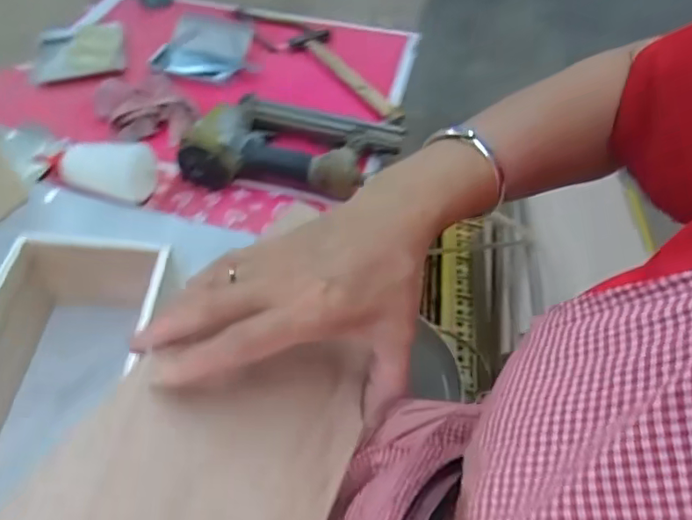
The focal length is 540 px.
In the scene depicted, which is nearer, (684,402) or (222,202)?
(684,402)

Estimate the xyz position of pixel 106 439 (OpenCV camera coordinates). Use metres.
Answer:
(-0.116, 0.086, 0.258)

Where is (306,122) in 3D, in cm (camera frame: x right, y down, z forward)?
(-5.1, -17.0, 65.0)

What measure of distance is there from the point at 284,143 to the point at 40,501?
0.479 m

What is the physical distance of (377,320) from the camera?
0.313 meters

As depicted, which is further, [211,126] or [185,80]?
[185,80]

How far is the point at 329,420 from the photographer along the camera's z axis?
0.321 meters

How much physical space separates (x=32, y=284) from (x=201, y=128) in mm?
243

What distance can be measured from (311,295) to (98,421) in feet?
0.402

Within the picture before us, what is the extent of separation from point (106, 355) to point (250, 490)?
0.247 meters

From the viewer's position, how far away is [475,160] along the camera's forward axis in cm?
34.1

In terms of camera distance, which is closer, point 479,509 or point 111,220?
point 479,509

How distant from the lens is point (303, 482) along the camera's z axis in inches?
11.52

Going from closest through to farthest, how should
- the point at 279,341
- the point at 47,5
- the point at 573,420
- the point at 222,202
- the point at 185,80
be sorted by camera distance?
the point at 573,420 < the point at 279,341 < the point at 222,202 < the point at 185,80 < the point at 47,5

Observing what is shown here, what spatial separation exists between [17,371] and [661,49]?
1.685 ft

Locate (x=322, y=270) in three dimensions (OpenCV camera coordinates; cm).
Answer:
(-1.4, 0.5, 30.2)

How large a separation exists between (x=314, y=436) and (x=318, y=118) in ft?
1.436

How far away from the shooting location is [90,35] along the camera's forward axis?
75.3 cm

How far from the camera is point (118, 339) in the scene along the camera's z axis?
18.48 inches

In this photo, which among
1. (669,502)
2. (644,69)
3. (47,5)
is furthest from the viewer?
(47,5)

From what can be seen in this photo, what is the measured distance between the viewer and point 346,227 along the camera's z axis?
323mm

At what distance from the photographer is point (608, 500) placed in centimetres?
20.2

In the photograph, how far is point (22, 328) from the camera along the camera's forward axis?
1.391 ft
